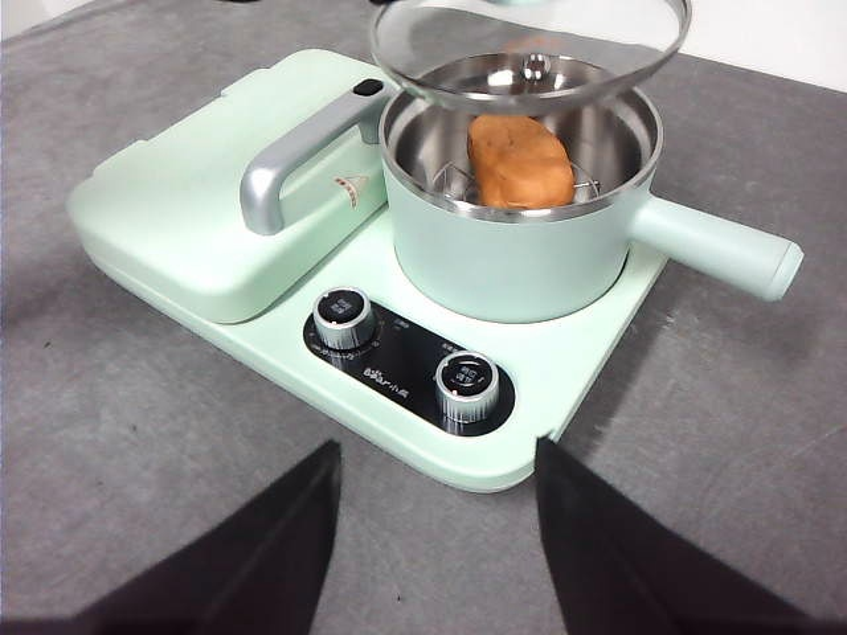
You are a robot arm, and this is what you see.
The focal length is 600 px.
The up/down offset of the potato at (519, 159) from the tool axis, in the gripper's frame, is 0.034 metres up.
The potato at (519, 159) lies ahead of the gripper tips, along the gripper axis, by 0.229 metres.
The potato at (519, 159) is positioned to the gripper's right.
